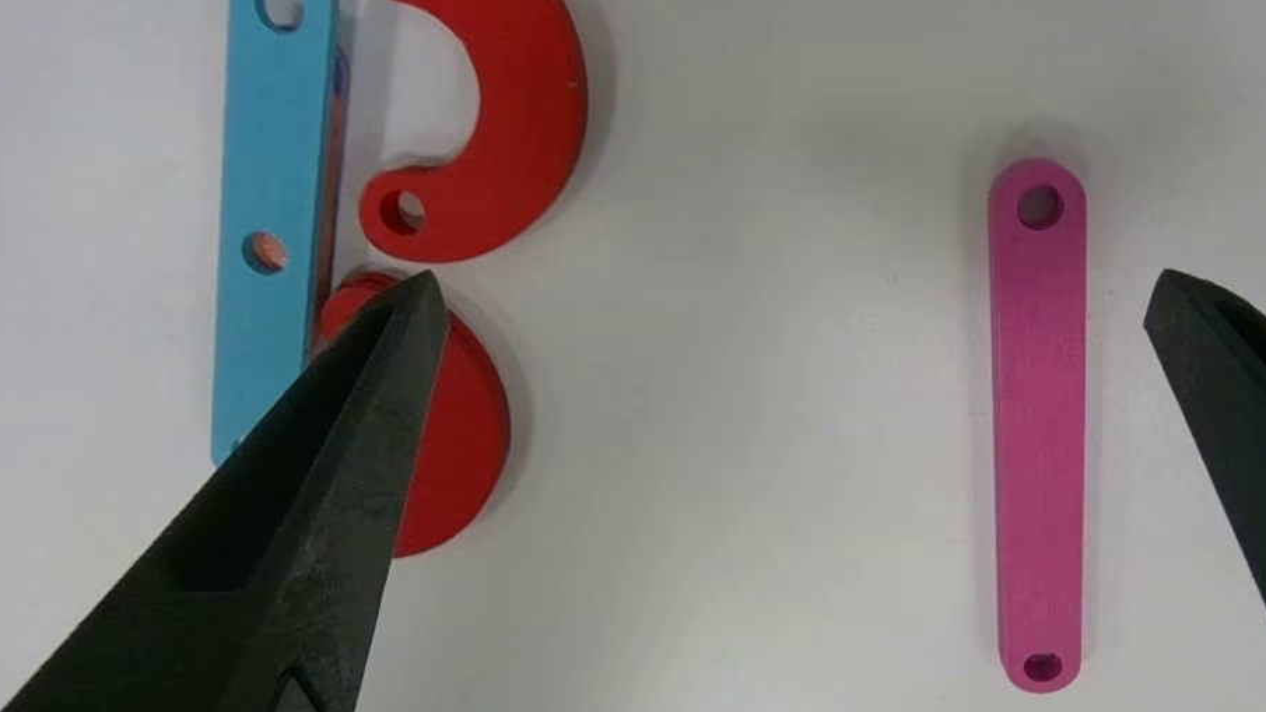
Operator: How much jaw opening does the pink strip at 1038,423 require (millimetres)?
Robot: 20
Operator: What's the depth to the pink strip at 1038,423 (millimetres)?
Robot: 192
